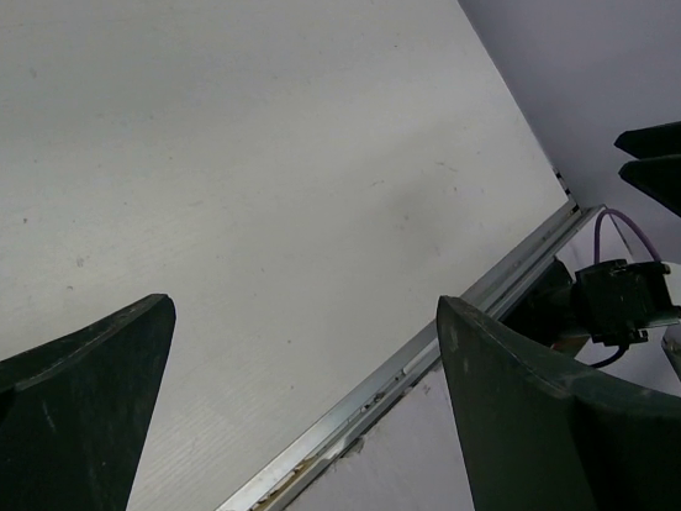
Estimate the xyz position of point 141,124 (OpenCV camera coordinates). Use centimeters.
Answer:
(-16.5, -10.8, 39.1)

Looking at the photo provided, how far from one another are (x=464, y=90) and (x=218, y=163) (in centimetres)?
40.1

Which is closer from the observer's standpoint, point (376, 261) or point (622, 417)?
point (622, 417)

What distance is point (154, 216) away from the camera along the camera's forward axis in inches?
14.83

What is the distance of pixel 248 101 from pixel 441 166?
0.833 ft

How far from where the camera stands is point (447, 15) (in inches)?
27.67

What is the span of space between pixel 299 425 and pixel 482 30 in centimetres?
69.1

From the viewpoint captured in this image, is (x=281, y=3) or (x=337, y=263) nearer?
(x=337, y=263)

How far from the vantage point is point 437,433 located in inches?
18.60

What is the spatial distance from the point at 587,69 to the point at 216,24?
552mm

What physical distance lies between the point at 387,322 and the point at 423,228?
125mm

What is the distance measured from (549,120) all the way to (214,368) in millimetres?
670

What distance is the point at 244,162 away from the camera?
1.439 feet

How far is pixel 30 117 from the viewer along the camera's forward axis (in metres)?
0.34

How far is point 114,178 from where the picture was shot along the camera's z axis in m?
0.37

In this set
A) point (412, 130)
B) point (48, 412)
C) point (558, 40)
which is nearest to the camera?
point (48, 412)

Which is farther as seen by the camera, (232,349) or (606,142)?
(606,142)

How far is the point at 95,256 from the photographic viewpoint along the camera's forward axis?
34.4 cm

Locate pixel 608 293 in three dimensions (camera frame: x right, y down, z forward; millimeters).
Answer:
(276, 39, 509)

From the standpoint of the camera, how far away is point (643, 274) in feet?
1.65

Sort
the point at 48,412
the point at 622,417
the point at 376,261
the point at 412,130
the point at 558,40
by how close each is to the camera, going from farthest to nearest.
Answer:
1. the point at 558,40
2. the point at 412,130
3. the point at 376,261
4. the point at 48,412
5. the point at 622,417

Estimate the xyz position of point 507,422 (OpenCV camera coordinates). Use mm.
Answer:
(32, 32, 94)

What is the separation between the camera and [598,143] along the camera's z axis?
2.475 ft
